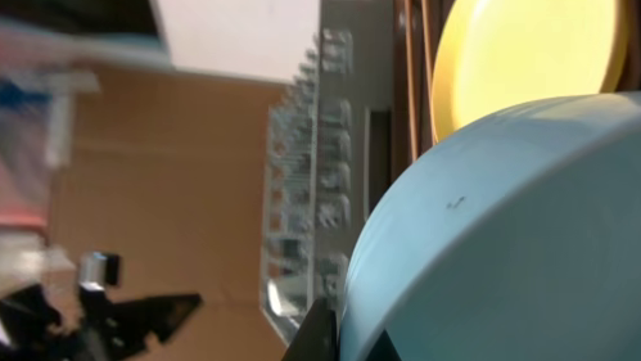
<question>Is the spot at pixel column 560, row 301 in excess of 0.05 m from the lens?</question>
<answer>yes</answer>
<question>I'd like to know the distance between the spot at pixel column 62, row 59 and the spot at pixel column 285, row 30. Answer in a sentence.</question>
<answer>The segment joining the spot at pixel column 62, row 59 and the spot at pixel column 285, row 30 has a length of 0.602 m.</answer>
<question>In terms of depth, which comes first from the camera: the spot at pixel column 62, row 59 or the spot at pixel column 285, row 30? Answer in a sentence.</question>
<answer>Of the two, the spot at pixel column 62, row 59 and the spot at pixel column 285, row 30, the one nearest the camera is the spot at pixel column 285, row 30.</answer>
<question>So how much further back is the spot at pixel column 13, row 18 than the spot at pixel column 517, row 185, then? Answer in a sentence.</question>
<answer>Taking the spot at pixel column 517, row 185 as the reference, the spot at pixel column 13, row 18 is farther away by 0.986 m.</answer>
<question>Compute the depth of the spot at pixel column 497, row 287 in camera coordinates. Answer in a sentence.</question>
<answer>The depth of the spot at pixel column 497, row 287 is 0.129 m.</answer>
